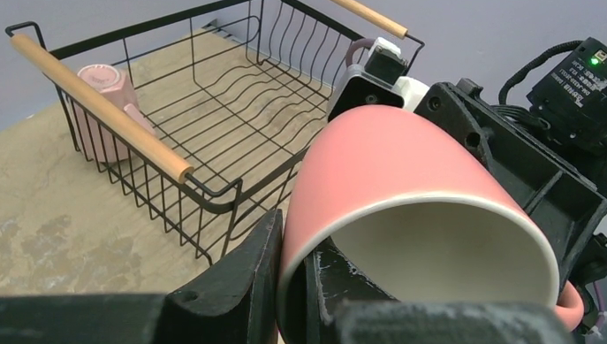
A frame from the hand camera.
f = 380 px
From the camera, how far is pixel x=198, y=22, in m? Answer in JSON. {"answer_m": 0.83}
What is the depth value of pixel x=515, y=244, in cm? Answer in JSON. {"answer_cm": 12}
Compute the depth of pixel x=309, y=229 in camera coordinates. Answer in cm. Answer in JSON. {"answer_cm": 11}
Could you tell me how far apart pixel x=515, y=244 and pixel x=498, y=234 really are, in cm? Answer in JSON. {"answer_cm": 1}
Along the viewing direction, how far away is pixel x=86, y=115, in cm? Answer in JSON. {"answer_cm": 44}
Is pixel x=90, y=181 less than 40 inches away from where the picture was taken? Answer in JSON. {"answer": true}
